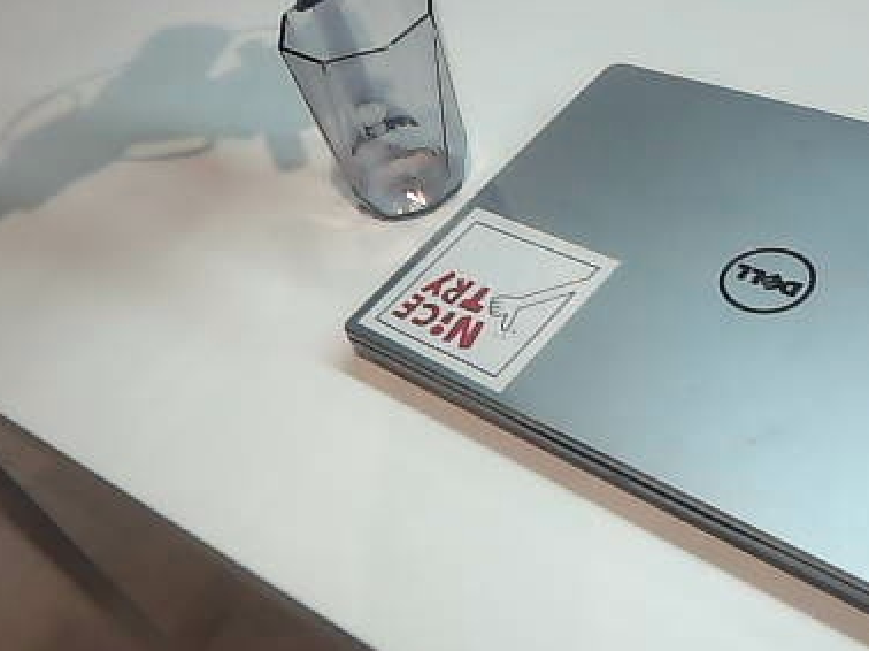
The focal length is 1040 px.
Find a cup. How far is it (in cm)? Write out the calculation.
Position in the image: (378, 86)
Edge pixels: (311, 110), (452, 78)
Size in pixels = √((452 − 311)² + (110 − 78)²) = 145 px
Real size ≈ 7.2 cm
Distance from the camera = focal length × real size / size in pixels = 1040 × 7.2 / 145 = 51.6 cm
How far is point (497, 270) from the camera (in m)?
0.498
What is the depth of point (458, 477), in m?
0.452
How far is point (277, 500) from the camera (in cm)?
46.6
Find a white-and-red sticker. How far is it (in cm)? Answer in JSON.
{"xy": [481, 297], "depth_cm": 48.9}
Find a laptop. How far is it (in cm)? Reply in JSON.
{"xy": [831, 339], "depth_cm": 42.8}
